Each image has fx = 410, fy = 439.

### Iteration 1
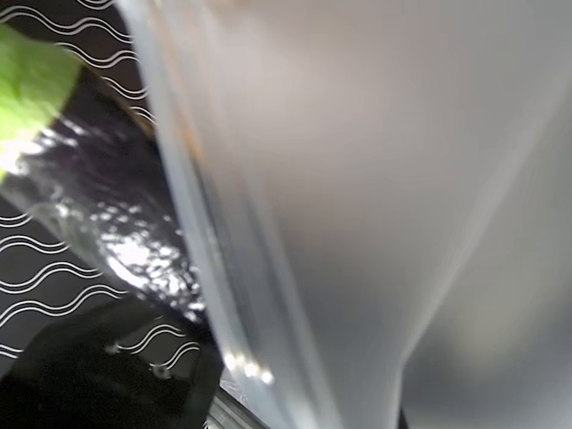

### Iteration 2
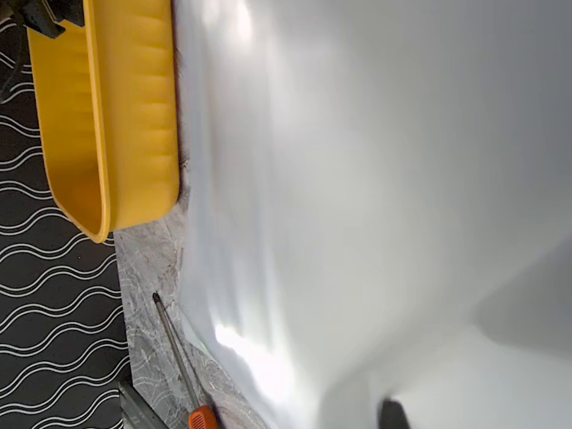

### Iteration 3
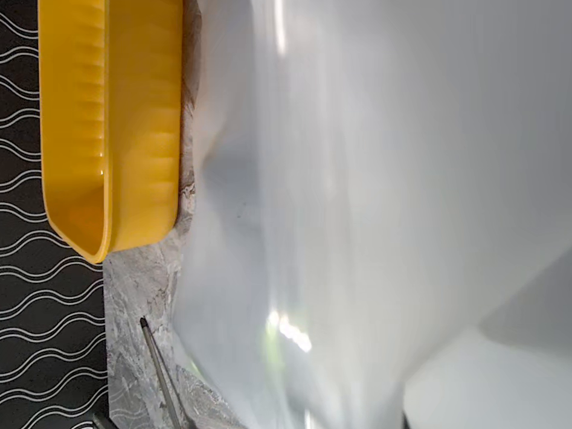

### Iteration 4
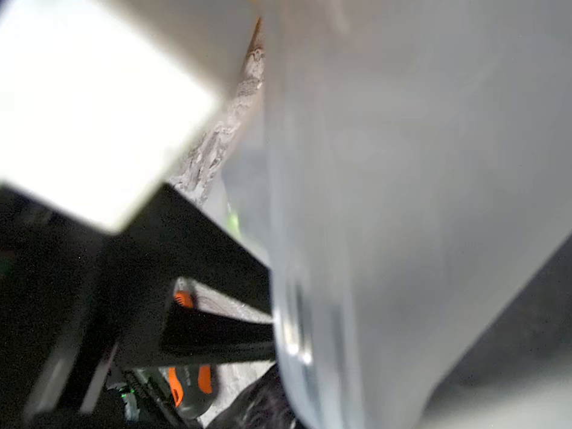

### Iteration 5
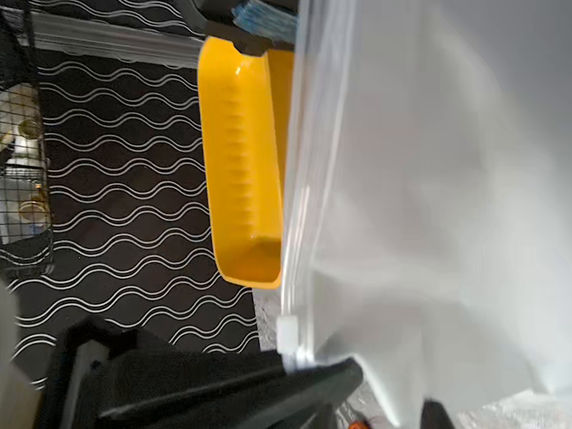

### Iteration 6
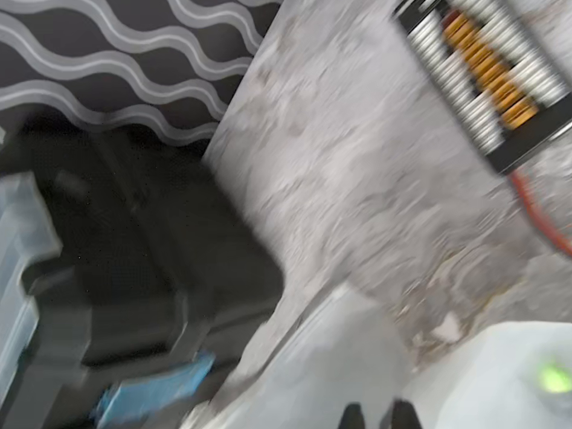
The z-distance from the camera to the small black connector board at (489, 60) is 0.246 m.
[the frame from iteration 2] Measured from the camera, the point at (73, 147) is 0.568 m away.
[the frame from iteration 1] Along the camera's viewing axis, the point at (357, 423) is 0.083 m out.
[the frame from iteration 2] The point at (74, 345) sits 0.716 m from the camera.
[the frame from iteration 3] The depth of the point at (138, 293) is 0.570 m.
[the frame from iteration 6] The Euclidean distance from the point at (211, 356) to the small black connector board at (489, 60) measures 0.304 m.
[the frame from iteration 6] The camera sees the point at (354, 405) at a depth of 0.091 m.
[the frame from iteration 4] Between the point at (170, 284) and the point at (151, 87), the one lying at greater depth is the point at (170, 284).
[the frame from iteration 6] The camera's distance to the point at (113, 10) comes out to 0.369 m.
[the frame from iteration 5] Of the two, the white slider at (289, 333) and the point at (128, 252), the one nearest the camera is the white slider at (289, 333).
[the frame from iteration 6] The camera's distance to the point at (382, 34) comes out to 0.326 m.
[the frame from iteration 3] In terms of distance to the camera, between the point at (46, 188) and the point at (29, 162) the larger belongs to the point at (29, 162).
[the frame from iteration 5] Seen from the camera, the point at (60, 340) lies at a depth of 0.173 m.
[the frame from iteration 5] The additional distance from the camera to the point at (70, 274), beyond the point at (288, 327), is 0.595 m.
